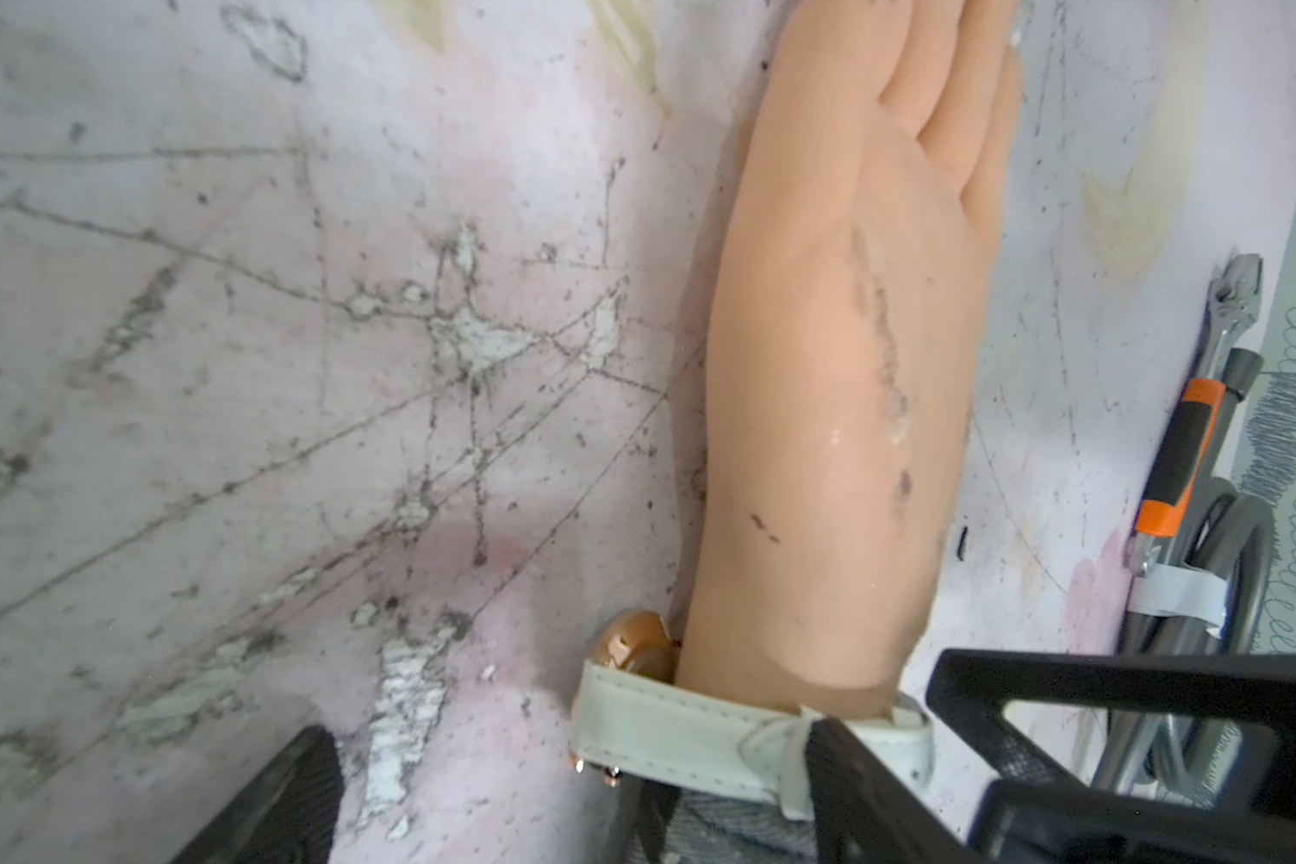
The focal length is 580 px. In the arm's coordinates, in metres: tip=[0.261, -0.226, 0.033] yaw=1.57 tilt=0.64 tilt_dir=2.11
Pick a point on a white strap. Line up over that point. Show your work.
White strap: pixel (1176, 588)
Going straight down, the gripper lands at: (509, 689)
Error right in the picture ≈ 0.398 m
Error up in the picture ≈ -0.069 m (measured in the arm's xy plane; from this camera angle, the point appears above the landing spot)
Picture right, in the arm's axes = (cos(yaw), sin(yaw)) = (cos(1.57), sin(1.57)) = (0.001, 1.000)
Picture up, in the arm's axes = (-sin(yaw), cos(yaw)) = (-1.000, 0.001)
Move = error right · picture right + error up · picture up = 0.398 · (0.001, 1.000) + (-0.069) · (-1.000, 0.001) = (0.069, 0.398) m
Target = tip + move = (0.261, -0.226) + (0.069, 0.398) = (0.330, 0.172) m
Length of the move = √(0.069² + 0.398²) = 0.404 m
Lined up to begin with (within 0.02 m)? 0.404 ≥ 0.02, so no
